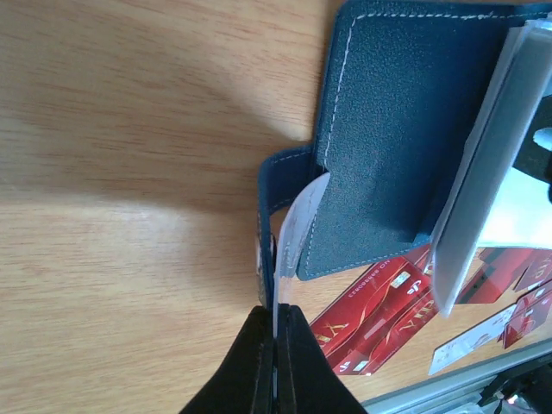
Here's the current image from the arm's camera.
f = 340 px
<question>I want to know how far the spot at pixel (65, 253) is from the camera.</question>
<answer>3.8 inches</answer>
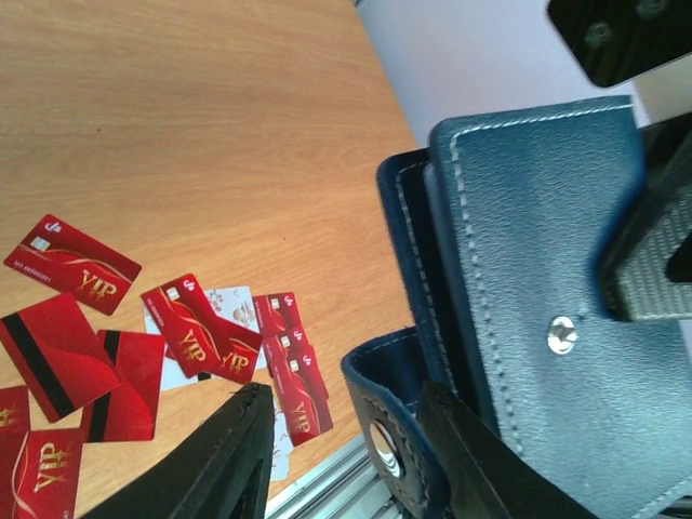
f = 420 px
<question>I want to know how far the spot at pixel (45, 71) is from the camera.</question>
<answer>15.2 inches</answer>
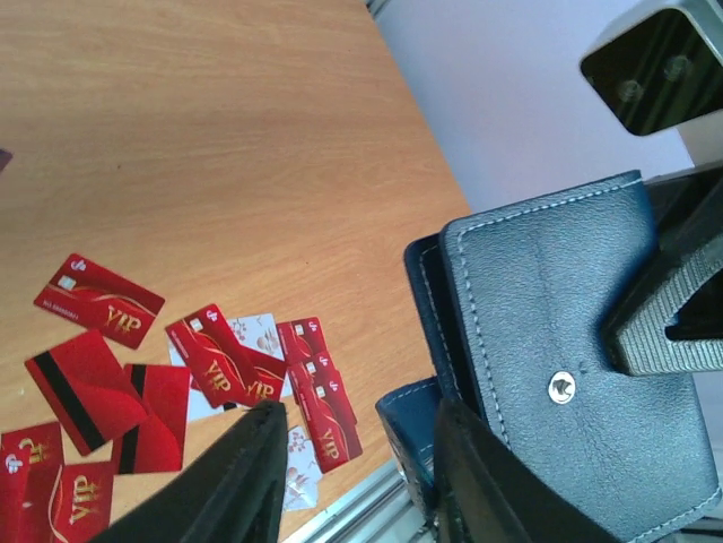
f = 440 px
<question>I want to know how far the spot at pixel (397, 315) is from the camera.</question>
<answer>22.1 inches</answer>
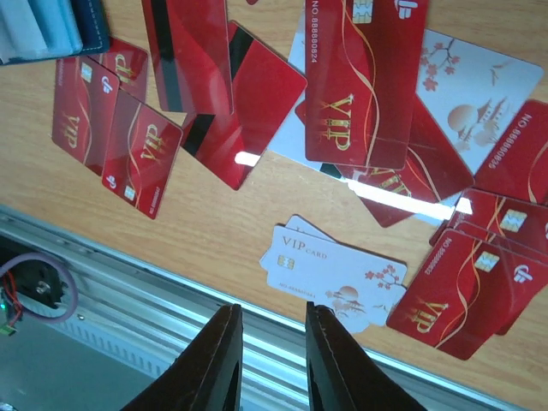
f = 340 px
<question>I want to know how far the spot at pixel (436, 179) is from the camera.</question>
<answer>6.8 inches</answer>
